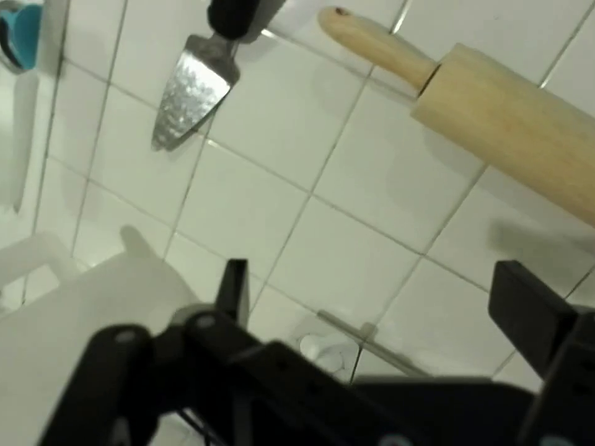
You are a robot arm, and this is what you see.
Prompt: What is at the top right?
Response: It's a wooden rolling pin.

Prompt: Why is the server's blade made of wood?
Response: It isn't; it's shiny metal.

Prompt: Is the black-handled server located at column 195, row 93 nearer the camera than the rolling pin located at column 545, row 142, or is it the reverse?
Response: the rolling pin

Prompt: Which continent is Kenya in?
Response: Africa.

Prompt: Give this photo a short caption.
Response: A robot gripper hovers over a white tiled surface with a few kitchen utensils on it.

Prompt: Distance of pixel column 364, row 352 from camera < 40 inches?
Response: yes

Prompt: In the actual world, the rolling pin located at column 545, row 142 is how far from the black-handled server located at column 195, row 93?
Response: 11.3 inches

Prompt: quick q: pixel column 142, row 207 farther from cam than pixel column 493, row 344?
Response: yes

